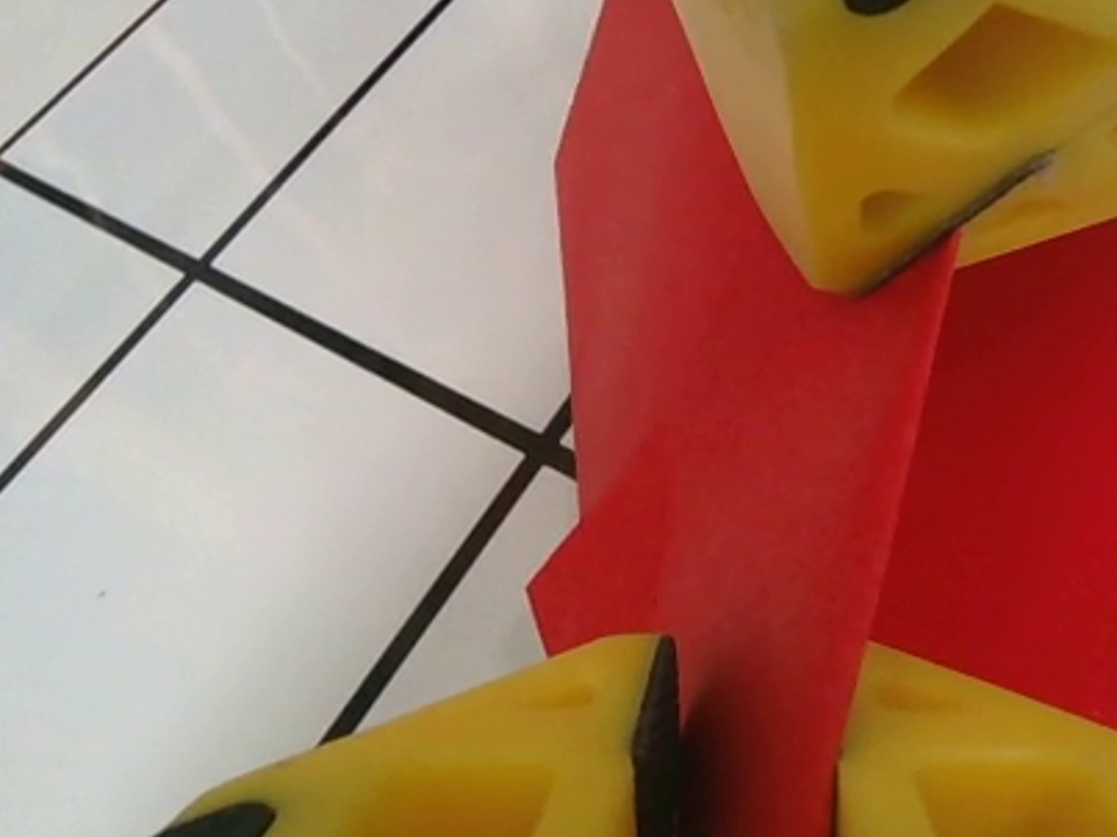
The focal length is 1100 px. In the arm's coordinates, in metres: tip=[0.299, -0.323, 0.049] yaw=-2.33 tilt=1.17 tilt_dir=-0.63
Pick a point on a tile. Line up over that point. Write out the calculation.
Tile: pixel (176, 600)
Spot straight below the gripper: (737, 688)
Error right in the picture ≈ -0.105 m
Error up in the picture ≈ 0.040 m
Picture right, in the arm's axes = (cos(yaw), sin(yaw)) = (cos(-2.33), sin(-2.33)) = (-0.688, -0.725)
Picture up, in the arm's axes = (-sin(yaw), cos(yaw)) = (0.725, -0.688)
Move = error right × picture right + error up × picture up = -0.105 × (-0.688, -0.725) + 0.040 × (0.725, -0.688) = (0.101, 0.049) m
New position = tip + move = (0.299, -0.323) + (0.101, 0.049) = (0.400, -0.274) m
Distance to move = √(0.101² + 0.049²) = 0.112 m
Lined up to begin with (within 0.02 m)? 0.112 ≥ 0.02, so no
